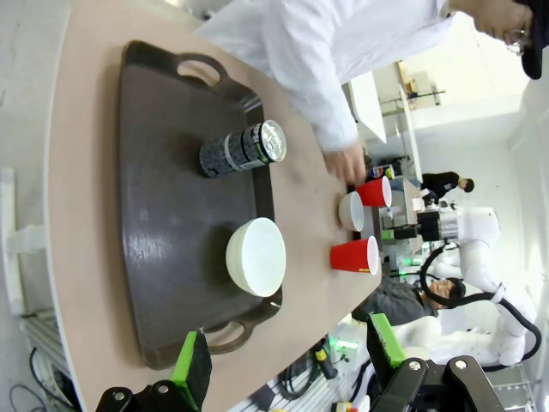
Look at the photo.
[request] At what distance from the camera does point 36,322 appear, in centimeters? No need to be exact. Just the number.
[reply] 66
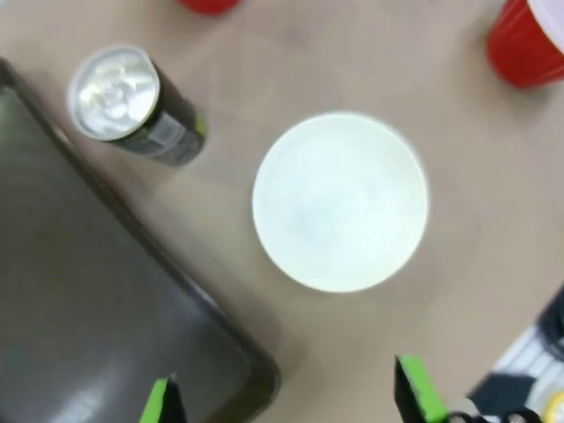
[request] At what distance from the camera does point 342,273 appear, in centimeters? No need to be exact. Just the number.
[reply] 25
